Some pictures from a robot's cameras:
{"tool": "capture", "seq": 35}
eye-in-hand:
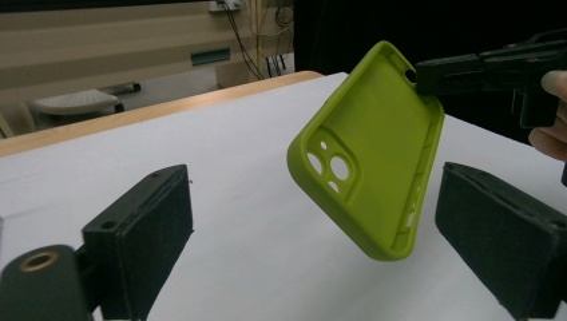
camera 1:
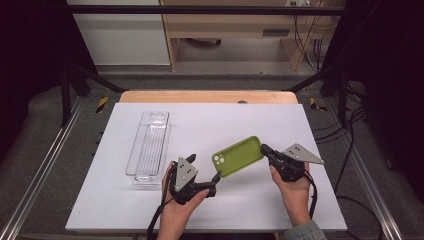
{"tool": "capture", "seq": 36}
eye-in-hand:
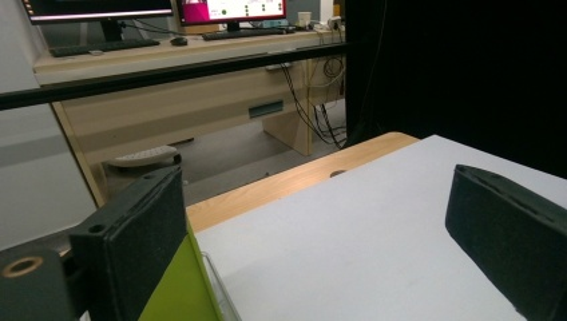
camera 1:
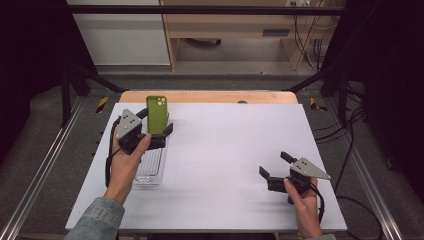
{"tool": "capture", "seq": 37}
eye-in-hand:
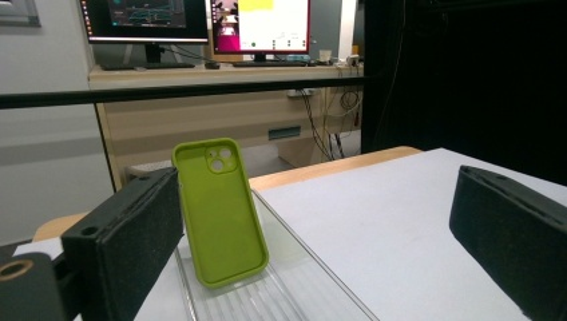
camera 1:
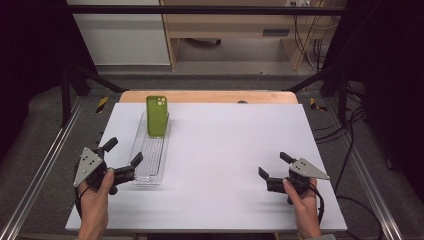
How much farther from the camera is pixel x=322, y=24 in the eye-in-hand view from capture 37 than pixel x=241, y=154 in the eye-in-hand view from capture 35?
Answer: 324.2cm
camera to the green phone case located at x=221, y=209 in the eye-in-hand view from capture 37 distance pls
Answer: 31.5cm
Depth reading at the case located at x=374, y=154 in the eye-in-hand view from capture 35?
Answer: 16.8cm
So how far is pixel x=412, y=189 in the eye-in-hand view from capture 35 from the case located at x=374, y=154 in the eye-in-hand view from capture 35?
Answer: 3.3cm
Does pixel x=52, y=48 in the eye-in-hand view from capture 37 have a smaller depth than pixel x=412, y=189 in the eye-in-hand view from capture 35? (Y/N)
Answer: N
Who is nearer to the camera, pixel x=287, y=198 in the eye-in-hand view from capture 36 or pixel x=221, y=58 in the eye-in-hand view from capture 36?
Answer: pixel x=287, y=198 in the eye-in-hand view from capture 36
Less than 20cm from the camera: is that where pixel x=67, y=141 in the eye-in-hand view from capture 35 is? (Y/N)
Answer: N
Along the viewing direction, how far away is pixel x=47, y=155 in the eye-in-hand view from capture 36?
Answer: 111.0cm
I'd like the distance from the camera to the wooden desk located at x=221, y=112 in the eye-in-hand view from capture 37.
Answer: 147.9cm
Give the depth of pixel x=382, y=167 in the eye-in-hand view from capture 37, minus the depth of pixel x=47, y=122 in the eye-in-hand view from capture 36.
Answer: -49.2cm
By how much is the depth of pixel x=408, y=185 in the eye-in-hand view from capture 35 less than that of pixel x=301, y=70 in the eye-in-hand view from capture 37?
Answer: 139.5cm
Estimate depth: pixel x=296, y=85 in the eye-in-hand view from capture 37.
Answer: 125.8cm
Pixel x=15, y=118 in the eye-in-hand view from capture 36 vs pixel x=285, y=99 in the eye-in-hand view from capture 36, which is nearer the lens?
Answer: pixel x=15, y=118 in the eye-in-hand view from capture 36
